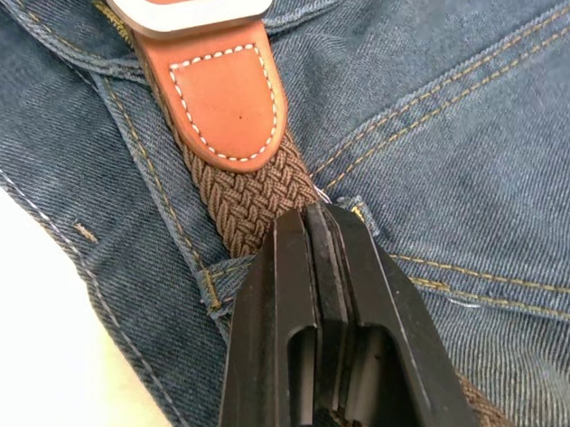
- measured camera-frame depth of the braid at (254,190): 0.09 meters.
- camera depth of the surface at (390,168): 0.10 meters.
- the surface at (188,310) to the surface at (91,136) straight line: 0.06 meters.
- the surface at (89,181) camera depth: 0.10 meters.
